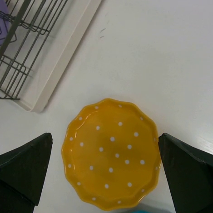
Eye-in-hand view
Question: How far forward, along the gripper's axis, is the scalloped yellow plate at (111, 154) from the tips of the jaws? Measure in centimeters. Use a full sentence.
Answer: Depth-wise, along the approach, the scalloped yellow plate at (111, 154) lies in front of the fingers by 7 centimeters.

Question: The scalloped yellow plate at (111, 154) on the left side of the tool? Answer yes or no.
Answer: No.

